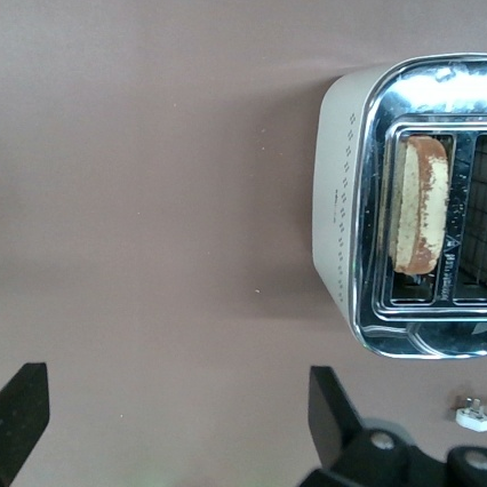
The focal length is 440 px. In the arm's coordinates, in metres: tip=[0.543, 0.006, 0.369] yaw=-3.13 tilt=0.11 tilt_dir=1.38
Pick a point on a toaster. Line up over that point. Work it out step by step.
Toaster: pixel (341, 201)
Spot straight below the gripper: (206, 196)
Gap right in the picture ~ 0.121 m
Gap up in the picture ~ 0.019 m
Picture right, in the arm's axes = (cos(yaw), sin(yaw)) = (cos(-3.13), sin(-3.13)) = (-1.000, -0.012)
Picture up, in the arm's axes = (-sin(yaw), cos(yaw)) = (0.012, -1.000)
Move = gap right * picture right + gap up * picture up = 0.121 * (-1.000, -0.012) + 0.019 * (0.012, -1.000) = (-0.121, -0.020) m
Target = tip + move = (0.543, 0.006) + (-0.121, -0.020) = (0.422, -0.014) m
Distance to move = sqrt((-0.121)**2 + (-0.020)**2) = 0.123 m
Lined up already (within 0.02 m)? 0.123 >= 0.02, so no
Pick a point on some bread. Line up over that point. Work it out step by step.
Bread: pixel (421, 205)
Spot straight below the gripper: (206, 196)
Gap right in the picture ~ 0.168 m
Gap up in the picture ~ 0.026 m, ignoring height (the point only appears below the landing spot because of the viewpoint)
Picture right, in the arm's axes = (cos(yaw), sin(yaw)) = (cos(-3.13), sin(-3.13)) = (-1.000, -0.012)
Picture up, in the arm's axes = (-sin(yaw), cos(yaw)) = (0.012, -1.000)
Move = gap right * picture right + gap up * picture up = 0.168 * (-1.000, -0.012) + 0.026 * (0.012, -1.000) = (-0.168, -0.028) m
Target = tip + move = (0.543, 0.006) + (-0.168, -0.028) = (0.375, -0.022) m
Distance to move = sqrt((-0.168)**2 + (-0.028)**2) = 0.170 m
Lined up already (within 0.02 m)? 0.170 >= 0.02, so no
